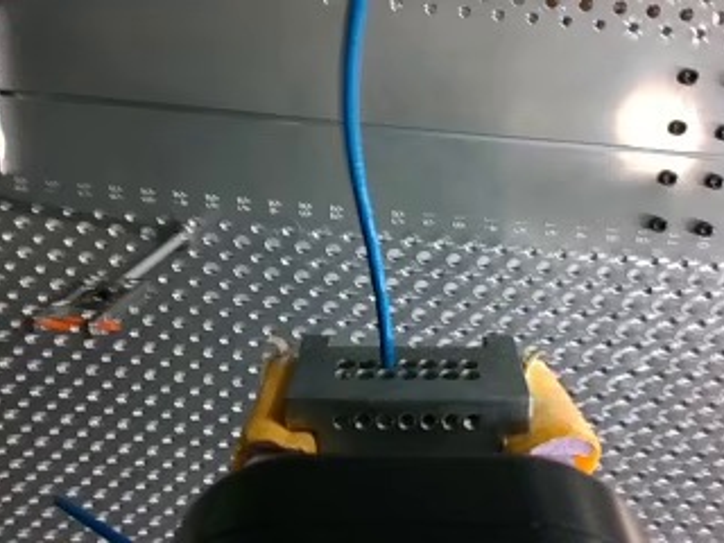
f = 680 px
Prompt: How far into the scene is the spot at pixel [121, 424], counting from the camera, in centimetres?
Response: It's roughly 49.5 centimetres from the lens.

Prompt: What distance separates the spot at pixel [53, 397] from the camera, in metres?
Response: The depth is 0.489 metres.

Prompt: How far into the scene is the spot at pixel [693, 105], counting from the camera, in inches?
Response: 16.2 inches, roughly.

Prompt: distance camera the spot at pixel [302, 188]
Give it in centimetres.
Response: The depth is 43.9 centimetres.

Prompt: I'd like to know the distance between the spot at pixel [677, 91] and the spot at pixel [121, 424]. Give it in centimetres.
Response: The distance is about 43.3 centimetres.

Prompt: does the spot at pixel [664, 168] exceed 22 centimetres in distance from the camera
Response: Yes.

